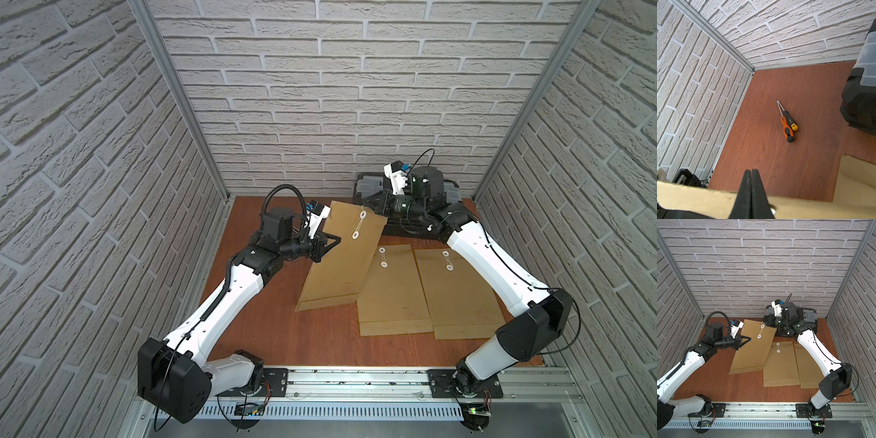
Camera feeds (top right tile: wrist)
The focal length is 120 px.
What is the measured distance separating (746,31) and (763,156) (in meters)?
0.51

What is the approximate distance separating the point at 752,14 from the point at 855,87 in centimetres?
41.2

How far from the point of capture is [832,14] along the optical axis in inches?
13.94

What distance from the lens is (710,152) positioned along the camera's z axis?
686mm

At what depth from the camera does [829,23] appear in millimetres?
383

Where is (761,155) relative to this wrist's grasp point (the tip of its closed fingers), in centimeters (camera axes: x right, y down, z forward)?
(-1.5, 12.6, 41.0)

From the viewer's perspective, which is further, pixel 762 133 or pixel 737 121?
pixel 737 121

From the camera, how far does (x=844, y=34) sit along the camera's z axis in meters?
0.40

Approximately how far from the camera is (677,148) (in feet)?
1.84

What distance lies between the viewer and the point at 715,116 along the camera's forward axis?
26.80 inches

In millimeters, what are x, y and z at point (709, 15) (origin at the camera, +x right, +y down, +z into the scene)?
(-261, -398, 525)

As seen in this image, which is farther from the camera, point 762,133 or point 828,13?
point 762,133

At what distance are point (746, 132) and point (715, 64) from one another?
0.38 meters

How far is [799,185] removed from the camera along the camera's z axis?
386 millimetres

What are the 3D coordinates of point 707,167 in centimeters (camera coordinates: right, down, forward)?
(-34.8, 31.7, 68.3)

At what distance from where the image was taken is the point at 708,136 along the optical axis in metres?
0.66

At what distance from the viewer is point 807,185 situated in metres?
0.37

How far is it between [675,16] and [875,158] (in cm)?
82.2

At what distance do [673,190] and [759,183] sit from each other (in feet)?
0.30

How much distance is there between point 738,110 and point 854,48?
1.987 ft

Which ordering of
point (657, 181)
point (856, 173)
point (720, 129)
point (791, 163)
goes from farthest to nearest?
1. point (720, 129)
2. point (791, 163)
3. point (856, 173)
4. point (657, 181)

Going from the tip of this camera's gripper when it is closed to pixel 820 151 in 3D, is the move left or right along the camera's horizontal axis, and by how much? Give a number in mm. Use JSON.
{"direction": "right", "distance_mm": 167}

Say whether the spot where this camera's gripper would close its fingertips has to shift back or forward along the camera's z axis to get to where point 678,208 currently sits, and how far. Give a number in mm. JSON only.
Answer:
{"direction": "forward", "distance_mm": 28}

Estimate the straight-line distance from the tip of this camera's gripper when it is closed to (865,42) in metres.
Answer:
0.29

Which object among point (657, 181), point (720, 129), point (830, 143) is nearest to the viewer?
point (657, 181)

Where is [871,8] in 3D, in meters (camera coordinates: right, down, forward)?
(0.243, -0.220, 0.312)

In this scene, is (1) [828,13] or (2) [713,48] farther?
(2) [713,48]
